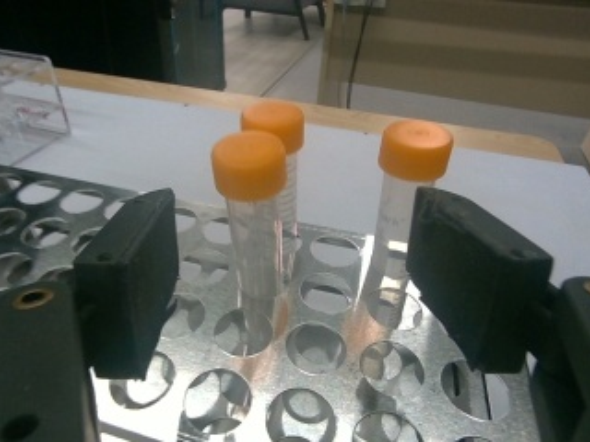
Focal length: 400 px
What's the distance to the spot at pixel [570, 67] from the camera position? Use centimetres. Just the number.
130.3
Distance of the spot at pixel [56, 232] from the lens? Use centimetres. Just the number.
16.1
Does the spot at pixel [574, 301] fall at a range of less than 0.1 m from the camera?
yes
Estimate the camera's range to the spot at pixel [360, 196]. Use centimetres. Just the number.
32.4
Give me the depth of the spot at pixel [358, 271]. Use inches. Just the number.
6.0
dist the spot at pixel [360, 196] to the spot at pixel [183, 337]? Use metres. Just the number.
0.225
